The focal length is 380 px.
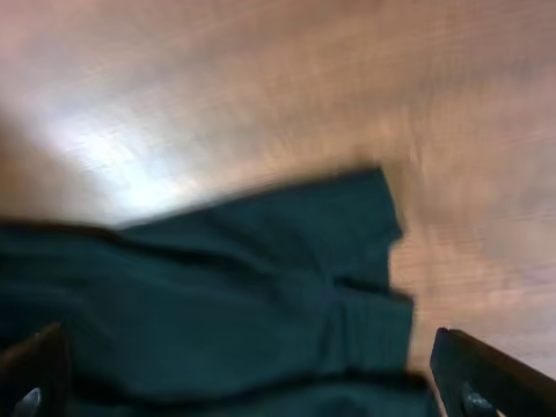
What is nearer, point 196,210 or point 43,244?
point 196,210

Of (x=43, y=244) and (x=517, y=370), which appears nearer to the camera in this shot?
(x=517, y=370)

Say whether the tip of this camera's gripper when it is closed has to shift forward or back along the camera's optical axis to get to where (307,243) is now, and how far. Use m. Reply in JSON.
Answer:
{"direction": "forward", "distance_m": 0.101}

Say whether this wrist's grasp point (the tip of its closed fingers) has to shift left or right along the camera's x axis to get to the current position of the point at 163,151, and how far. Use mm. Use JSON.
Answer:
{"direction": "left", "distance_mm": 59}

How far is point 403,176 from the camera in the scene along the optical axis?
17.8 cm

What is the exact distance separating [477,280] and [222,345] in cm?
14.2

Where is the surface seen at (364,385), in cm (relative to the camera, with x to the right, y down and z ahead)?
(4.6, 9.4, 20.2)

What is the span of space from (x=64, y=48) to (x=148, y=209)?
10.5 cm

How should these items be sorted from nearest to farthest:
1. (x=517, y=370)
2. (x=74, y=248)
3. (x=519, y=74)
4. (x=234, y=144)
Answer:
(x=517, y=370) < (x=519, y=74) < (x=234, y=144) < (x=74, y=248)

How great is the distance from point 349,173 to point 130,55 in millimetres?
134

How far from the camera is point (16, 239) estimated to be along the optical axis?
0.814ft

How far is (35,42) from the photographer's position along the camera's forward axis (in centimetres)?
21.4

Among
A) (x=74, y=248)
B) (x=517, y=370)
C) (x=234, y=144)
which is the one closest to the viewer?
(x=517, y=370)

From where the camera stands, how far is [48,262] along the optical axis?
0.245 metres

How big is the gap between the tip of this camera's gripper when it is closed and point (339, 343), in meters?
0.120

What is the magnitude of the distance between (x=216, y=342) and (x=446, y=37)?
7.78 inches

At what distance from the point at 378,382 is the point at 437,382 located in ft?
0.383

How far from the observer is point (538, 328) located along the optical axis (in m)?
0.177

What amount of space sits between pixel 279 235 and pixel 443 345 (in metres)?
0.114

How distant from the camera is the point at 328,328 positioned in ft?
0.665

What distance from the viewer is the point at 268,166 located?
19.4cm

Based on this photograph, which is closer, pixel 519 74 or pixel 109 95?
pixel 519 74

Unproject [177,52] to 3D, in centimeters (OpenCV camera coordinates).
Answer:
(-5.3, -8.2, 19.3)

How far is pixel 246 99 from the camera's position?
0.189 meters

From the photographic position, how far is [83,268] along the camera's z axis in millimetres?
238

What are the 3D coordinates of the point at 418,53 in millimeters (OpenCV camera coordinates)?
(61, -68, 166)

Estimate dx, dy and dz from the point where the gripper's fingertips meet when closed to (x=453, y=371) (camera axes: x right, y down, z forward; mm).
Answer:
(45, 3, -7)
